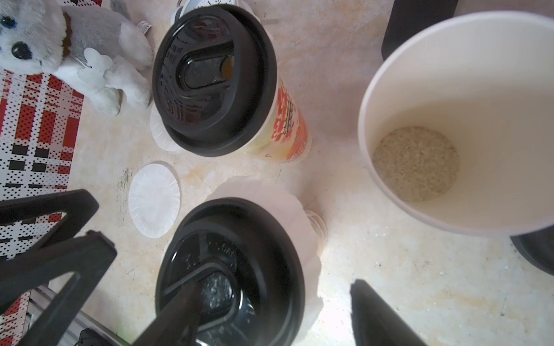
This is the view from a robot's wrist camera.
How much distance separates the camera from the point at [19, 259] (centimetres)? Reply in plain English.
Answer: It's about 8.0 centimetres away.
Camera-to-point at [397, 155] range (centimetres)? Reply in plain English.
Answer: Somewhere near 20.9 centimetres.
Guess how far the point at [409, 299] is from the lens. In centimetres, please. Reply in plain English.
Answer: The point at [409, 299] sits about 23.9 centimetres away.
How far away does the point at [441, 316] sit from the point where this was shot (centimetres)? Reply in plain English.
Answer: Somewhere near 22.8 centimetres.
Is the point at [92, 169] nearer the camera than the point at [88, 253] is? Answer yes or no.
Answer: No
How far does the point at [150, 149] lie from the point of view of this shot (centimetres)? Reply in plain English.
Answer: About 39.9 centimetres from the camera.
